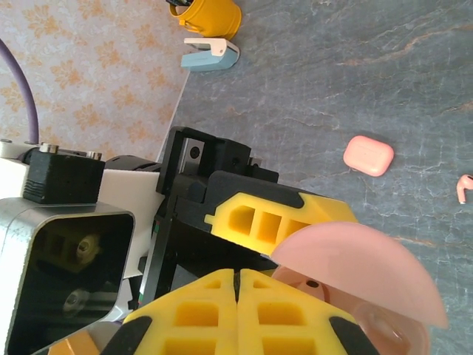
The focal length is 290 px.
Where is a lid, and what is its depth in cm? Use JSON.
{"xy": [355, 259], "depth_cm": 7.7}
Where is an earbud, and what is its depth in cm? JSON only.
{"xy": [462, 184], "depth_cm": 32.1}
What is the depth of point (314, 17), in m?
0.486
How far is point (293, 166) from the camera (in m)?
0.468
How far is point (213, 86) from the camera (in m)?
0.620
